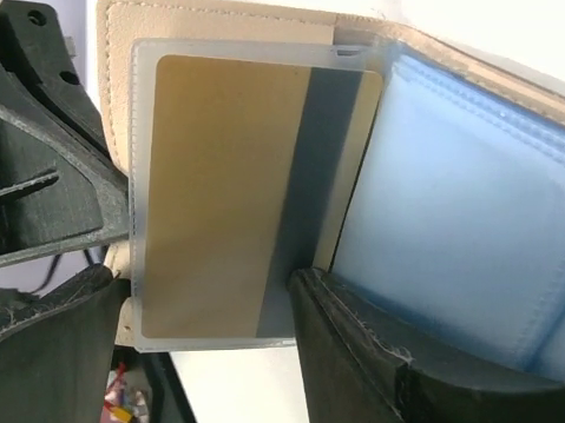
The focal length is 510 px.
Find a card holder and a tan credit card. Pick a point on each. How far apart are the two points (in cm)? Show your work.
Card holder: pixel (493, 200), depth ≈ 9.7 cm
Tan credit card: pixel (260, 129), depth ≈ 11.7 cm
Gap across the image ≈ 4.7 cm
Depth gap = 11.7 - 9.7 = 2.0 cm
Distance = sqrt(gap across the image^2 + depth gap^2) = sqrt(4.7^2 + 2.0^2) = 5.1 cm
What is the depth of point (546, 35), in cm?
9.2
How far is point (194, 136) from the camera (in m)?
0.12
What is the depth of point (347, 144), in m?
0.12
